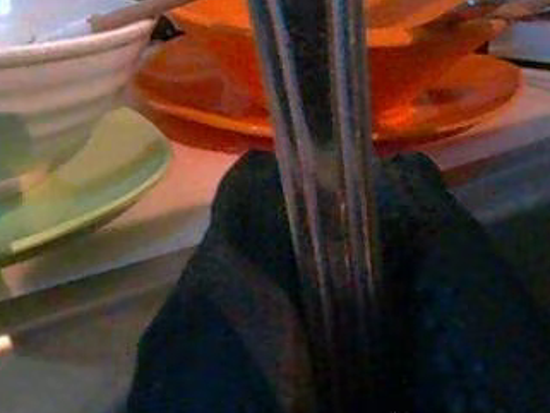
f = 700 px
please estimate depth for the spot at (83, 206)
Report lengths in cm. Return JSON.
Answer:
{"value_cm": 24.3}
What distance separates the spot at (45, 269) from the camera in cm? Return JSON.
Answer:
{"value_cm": 22.4}
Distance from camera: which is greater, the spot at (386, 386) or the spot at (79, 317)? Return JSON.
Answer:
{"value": "spot at (79, 317)"}
